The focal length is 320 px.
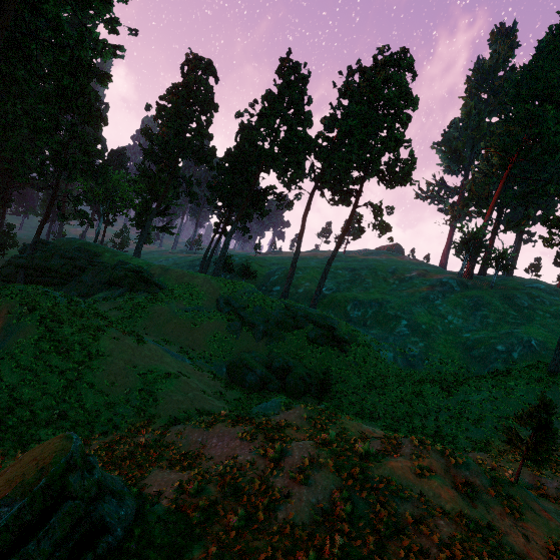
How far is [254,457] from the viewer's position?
12.2 meters

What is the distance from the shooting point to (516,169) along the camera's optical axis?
210ft

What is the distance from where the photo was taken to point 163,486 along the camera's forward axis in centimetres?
1135

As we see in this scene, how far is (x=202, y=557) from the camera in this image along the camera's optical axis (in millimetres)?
7897

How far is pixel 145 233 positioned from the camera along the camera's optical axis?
47.7 meters

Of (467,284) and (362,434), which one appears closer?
(362,434)

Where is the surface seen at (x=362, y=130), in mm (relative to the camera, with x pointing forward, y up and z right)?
(39820, 18304, 10174)

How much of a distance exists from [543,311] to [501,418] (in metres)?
29.5

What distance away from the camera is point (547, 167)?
65.0 m

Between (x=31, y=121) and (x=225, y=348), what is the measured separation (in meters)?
34.7

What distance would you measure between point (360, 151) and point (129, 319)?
30966 millimetres

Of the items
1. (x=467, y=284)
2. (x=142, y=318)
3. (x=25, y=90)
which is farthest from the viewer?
(x=467, y=284)

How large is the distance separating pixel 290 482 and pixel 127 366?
49.6 ft

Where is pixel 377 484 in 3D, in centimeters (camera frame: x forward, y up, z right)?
(1059, -693, 330)

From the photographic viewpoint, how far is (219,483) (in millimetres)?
10615

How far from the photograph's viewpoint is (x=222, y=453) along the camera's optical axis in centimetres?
1382

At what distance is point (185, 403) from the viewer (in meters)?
19.4

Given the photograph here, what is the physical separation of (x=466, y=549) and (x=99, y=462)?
14031 millimetres

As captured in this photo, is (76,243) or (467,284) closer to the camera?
(76,243)

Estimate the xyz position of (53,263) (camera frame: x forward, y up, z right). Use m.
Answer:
(39.52, 1.87, -27.44)

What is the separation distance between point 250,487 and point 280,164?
1375 inches

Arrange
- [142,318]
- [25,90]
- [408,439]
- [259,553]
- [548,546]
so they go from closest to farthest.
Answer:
[259,553], [548,546], [408,439], [142,318], [25,90]

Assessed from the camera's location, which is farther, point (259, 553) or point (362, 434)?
point (362, 434)
